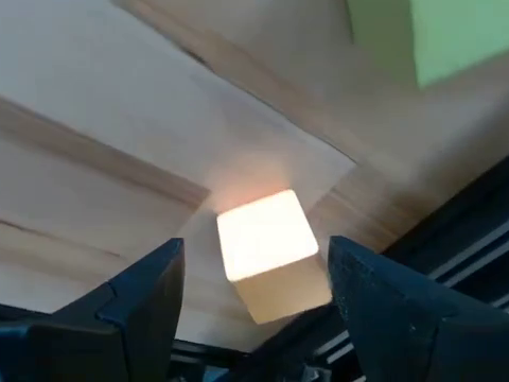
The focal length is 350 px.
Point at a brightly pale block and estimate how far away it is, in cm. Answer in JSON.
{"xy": [277, 274], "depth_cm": 10.6}
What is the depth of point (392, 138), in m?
0.114
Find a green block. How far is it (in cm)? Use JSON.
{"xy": [427, 37], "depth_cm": 6.3}
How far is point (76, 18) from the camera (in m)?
0.079
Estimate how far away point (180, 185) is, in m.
0.115
